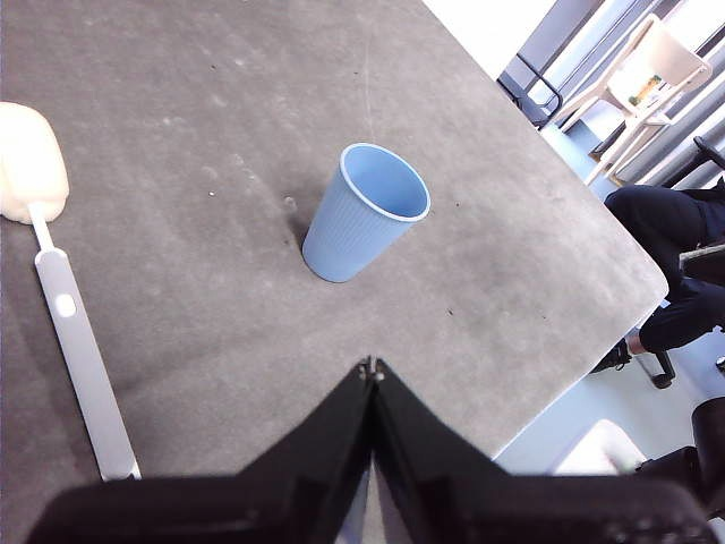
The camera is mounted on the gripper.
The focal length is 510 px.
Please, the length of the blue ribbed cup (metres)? The true length of the blue ribbed cup, not its pixel size, is 0.118 m.
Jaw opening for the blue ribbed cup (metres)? The breadth of the blue ribbed cup is about 0.068 m.
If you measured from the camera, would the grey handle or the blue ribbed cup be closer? Comparing the grey handle with the blue ribbed cup, the nearer to the camera is the grey handle.
